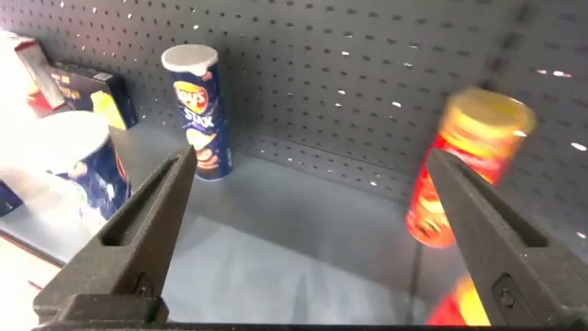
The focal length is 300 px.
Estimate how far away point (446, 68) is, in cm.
34.3
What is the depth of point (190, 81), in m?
0.39
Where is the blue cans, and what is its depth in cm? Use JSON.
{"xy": [198, 109], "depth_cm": 41.6}
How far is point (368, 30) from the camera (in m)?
0.35
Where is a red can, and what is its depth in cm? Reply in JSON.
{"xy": [429, 208], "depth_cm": 39.3}
